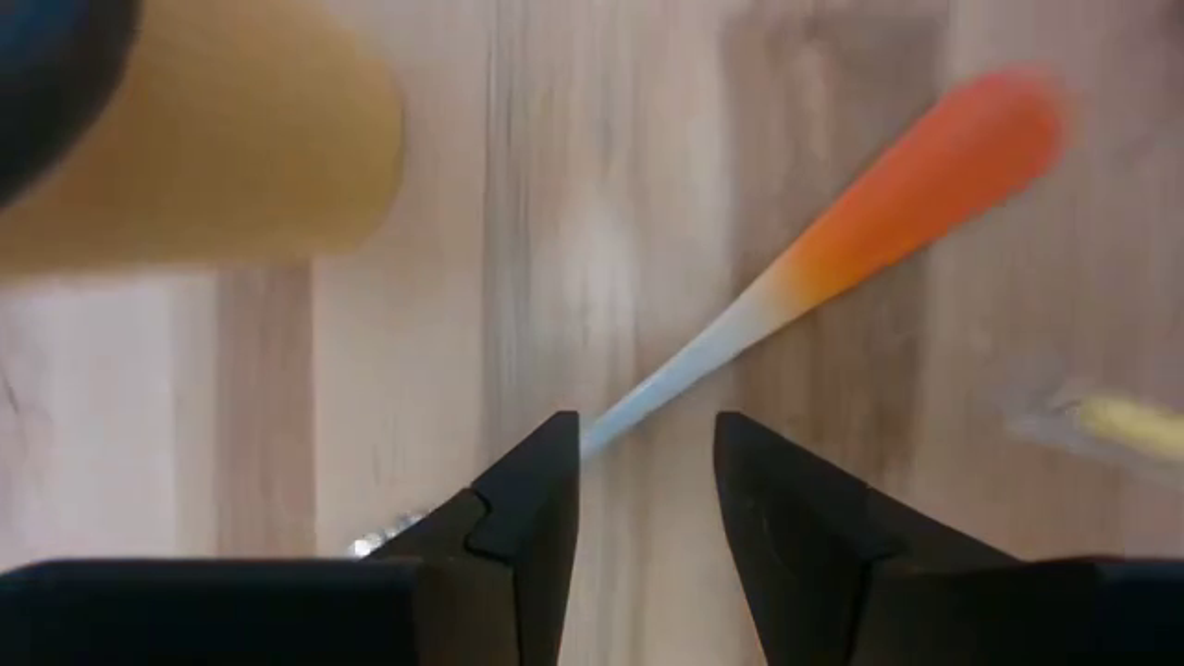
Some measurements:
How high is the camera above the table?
The camera is at 12.4cm.
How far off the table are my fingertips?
I'd estimate 1.7cm.
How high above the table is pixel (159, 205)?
It's 5.7cm up.
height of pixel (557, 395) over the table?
It's 0.0cm up.
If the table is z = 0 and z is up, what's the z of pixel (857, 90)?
It's 0.0cm up.
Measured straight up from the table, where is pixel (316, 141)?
Its height is 2.9cm.
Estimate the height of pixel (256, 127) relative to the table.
Its height is 4.3cm.
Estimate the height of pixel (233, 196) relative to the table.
It's 4.4cm up.
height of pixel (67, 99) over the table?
Its height is 7.3cm.
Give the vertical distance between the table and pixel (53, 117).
It's 7.4cm up.
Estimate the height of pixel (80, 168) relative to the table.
It's 6.9cm up.
